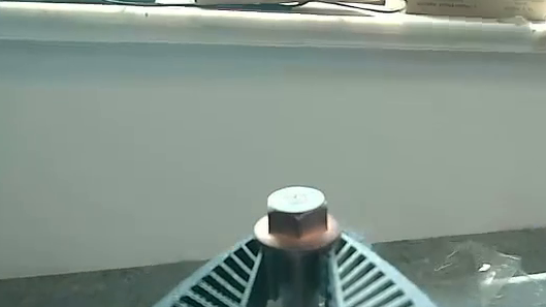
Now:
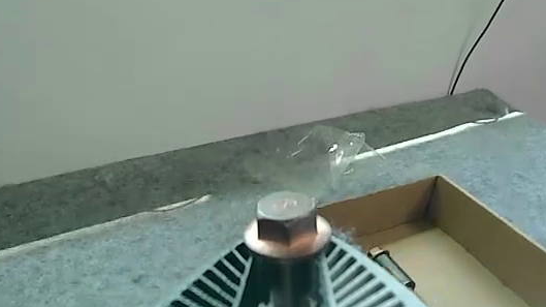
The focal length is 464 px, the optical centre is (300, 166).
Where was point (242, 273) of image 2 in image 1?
on the gripper
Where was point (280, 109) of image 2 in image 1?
[430, 219]
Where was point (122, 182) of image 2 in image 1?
hidden
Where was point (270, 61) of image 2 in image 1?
[426, 174]
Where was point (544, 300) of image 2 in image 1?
out of view
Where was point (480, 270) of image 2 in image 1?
out of view
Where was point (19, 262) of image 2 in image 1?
out of view
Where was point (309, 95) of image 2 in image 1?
[461, 209]
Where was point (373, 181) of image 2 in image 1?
out of view
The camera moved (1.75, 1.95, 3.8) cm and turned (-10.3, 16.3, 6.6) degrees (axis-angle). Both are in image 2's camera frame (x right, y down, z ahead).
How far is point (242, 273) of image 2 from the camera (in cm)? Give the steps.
Match in image 1: it moves with the camera, so can't triangulate
Estimated depth ≈ 10.6 cm
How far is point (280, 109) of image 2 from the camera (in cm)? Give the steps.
Match in image 1: (430, 219)
Lens distortion: small
Without the rotation = (430, 219) rotated by (10.3, -16.3, -6.6) degrees = (295, 127)
Parallax in y = 127 − 109 = 18 px
Pixels from centre = 127 − 166 = -39 px
Depth = (focal length × move down − pixels from centre × move ahead) ÷ parallax = (464 × 1.95 − (-39) × 3.8) ÷ 18 = (904.8 − (-148.2)) ÷ 18 = 1053 ÷ 18 = 58.5 cm
